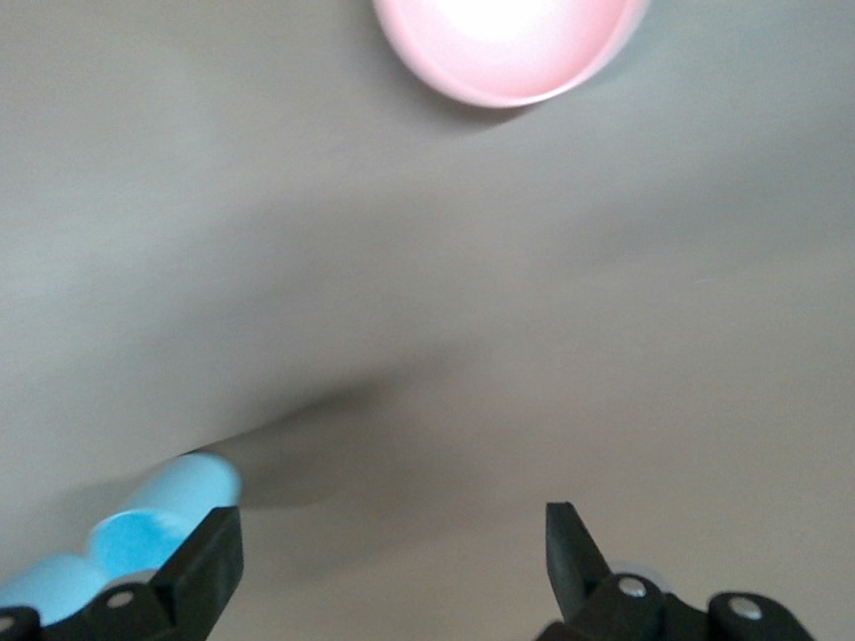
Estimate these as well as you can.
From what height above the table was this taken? 13.7 inches
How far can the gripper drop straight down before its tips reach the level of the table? 8.4 inches
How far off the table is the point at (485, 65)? 1.0 inches
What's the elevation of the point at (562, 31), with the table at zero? 0.8 inches
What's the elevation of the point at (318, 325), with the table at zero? 0.0 inches
